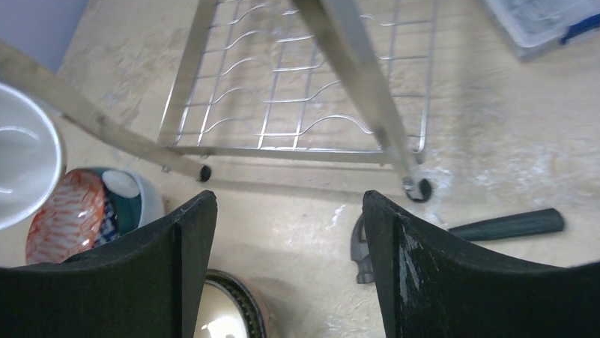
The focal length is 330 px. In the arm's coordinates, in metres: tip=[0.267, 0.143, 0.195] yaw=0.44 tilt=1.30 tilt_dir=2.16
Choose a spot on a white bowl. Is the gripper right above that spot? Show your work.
White bowl: at (16, 154)
Spot straight below the gripper: (381, 243)
Error right in the picture ≈ -0.243 m
Error up in the picture ≈ 0.061 m
Picture right, in the arm's axes = (cos(yaw), sin(yaw)) = (cos(0.44), sin(0.44)) = (0.905, 0.426)
Picture up, in the arm's axes = (-sin(yaw), cos(yaw)) = (-0.426, 0.905)
Move = error right * picture right + error up * picture up = -0.243 * (0.905, 0.426) + 0.061 * (-0.426, 0.905) = (-0.246, -0.048) m
Target = tip + move = (0.267, 0.143) + (-0.246, -0.048) = (0.021, 0.095) m
Length of the move = sqrt((-0.246)^2 + (-0.048)^2) = 0.251 m
Lined up (within 0.02 m)? 0.251 >= 0.02, so no
